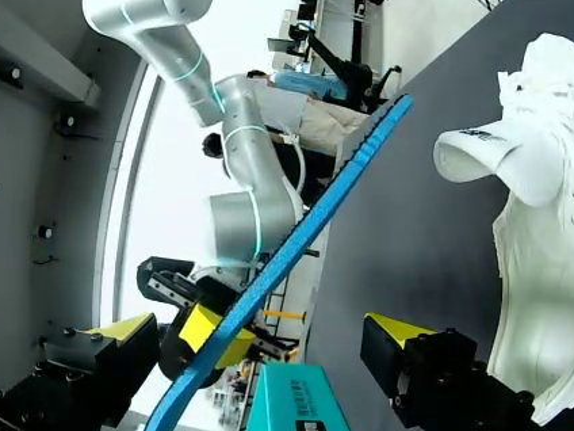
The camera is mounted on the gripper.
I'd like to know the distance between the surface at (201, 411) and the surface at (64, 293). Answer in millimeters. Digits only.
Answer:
2253
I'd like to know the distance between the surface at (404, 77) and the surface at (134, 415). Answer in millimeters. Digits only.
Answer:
4599
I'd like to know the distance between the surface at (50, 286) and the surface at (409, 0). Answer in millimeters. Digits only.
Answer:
5011
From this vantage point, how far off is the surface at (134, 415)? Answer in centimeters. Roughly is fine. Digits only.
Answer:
247
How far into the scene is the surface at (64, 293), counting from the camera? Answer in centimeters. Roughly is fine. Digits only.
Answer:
257
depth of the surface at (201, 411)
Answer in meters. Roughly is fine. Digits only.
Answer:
2.90
